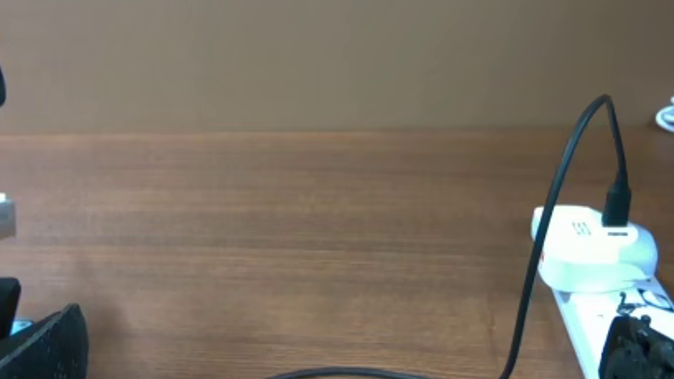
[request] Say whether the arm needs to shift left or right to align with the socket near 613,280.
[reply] Right
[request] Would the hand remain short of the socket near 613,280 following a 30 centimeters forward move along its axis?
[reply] No
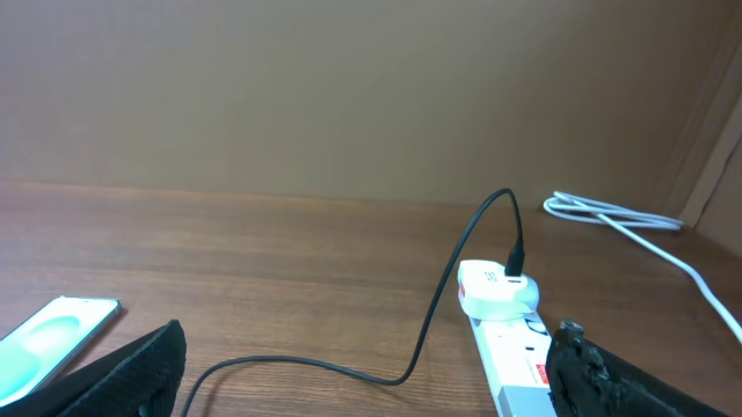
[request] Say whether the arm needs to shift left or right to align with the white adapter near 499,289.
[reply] Right
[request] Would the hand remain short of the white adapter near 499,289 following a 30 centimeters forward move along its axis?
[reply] No
